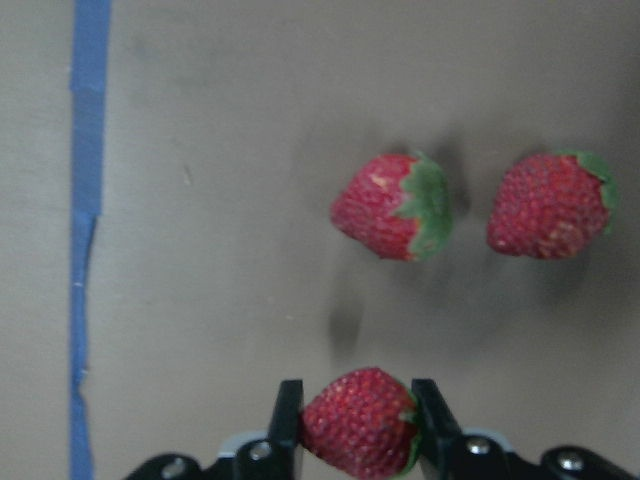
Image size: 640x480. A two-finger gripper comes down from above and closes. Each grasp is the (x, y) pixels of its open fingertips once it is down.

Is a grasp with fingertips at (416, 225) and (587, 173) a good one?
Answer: No

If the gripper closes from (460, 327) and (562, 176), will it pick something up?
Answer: No

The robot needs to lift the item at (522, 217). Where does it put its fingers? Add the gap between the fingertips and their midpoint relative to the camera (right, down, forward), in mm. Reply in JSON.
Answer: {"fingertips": [[477, 273], [585, 109]], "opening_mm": 59, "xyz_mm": [65, -14, 146]}

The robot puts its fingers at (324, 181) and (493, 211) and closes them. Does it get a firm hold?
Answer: No

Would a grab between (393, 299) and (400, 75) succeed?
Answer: Yes

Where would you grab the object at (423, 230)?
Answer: [[309, 247], [467, 144]]

